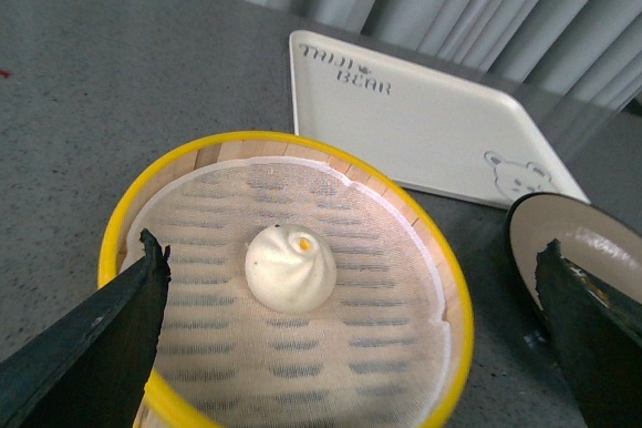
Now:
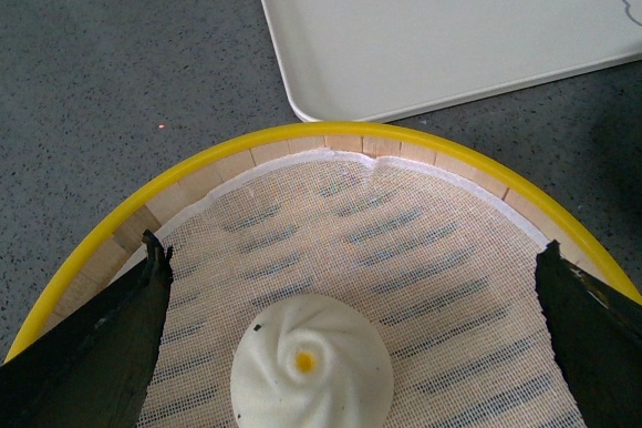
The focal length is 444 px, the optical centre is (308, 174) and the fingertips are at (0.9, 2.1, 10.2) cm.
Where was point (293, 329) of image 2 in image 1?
[299, 231]
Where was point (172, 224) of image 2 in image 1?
[222, 164]
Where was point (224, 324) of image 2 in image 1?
[238, 230]
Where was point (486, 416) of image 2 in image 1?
[372, 324]
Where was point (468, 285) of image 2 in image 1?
[378, 265]
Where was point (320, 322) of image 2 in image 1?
[313, 234]
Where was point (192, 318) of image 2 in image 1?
[218, 220]
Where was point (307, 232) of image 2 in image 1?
[297, 205]
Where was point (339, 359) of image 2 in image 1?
[320, 252]
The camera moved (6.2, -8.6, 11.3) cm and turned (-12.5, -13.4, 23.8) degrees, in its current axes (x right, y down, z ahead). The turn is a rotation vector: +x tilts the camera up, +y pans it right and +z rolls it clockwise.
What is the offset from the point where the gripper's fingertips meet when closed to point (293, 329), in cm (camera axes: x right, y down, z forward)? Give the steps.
Match in image 1: (299, 231)
Lens distortion: small
With the camera's turn undone = (299, 231) rotated by (12.5, 13.4, -23.8) degrees = (406, 113)
Disparity in y = 113 − 329 = -216 px
Pixels from centre = 113 − 174 = -61 px
Depth = (focal length × move down − pixels from centre × move ahead) ÷ disparity = (444 × (-8.6) − (-61) × 11.3) ÷ (-216) = (-3818.4 − (-689.3)) ÷ (-216) = -3129.1 ÷ (-216) = 14.5 cm
Right of the camera = (x − centre x) × depth ÷ focal length = (293 − 308) × 14.5 ÷ 444 = -0.5 cm
Down from the camera = (y − centre y) × depth ÷ focal length = (329 − 174) × 14.5 ÷ 444 = 5.1 cm
From the fingertips = (right, down, depth) − fingertips = (-0.5, 5.1, 14.5) − (0.9, 2.1, 10.2) = (-1.4, 3.0, 4.3) cm
Would closing now pinch that exact spot? no
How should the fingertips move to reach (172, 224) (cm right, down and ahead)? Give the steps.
Match in image 1: (222, 164)
Lens distortion: small
With the camera's turn undone = (222, 164) rotated by (12.5, 13.4, -23.8) degrees = (307, 83)
Disparity in y = 83 − 224 = -141 px
Pixels from centre = 83 − 174 = -91 px
Depth = (focal length × move down − pixels from centre × move ahead) ÷ disparity = (444 × (-8.6) − (-91) × 11.3) ÷ (-141) = (-3818.4 − (-1028.3)) ÷ (-141) = -2790.1 ÷ (-141) = 19.8 cm
Right of the camera = (x − centre x) × depth ÷ focal length = (172 − 308) × 19.8 ÷ 444 = -6.1 cm
Down from the camera = (y − centre y) × depth ÷ focal length = (224 − 174) × 19.8 ÷ 444 = 2.2 cm
From the fingertips = (right, down, depth) − fingertips = (-6.1, 2.2, 19.8) − (0.9, 2.1, 10.2) = (-7.0, 0.1, 9.6) cm
Would closing now pinch that exact spot? no
